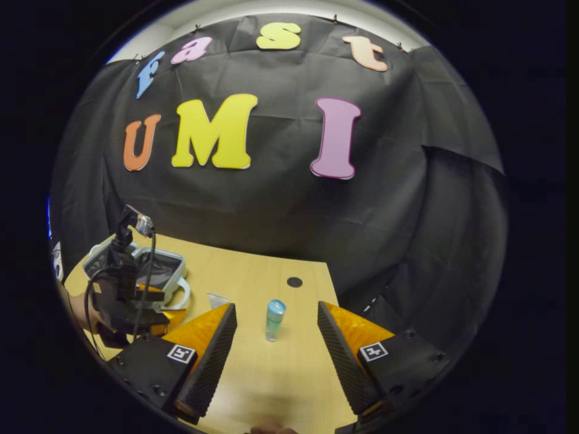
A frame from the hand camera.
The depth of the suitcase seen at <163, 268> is 0.55 meters.
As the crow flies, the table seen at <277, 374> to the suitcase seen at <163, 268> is 0.52 meters.
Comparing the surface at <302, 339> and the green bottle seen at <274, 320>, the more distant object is the surface at <302, 339>.
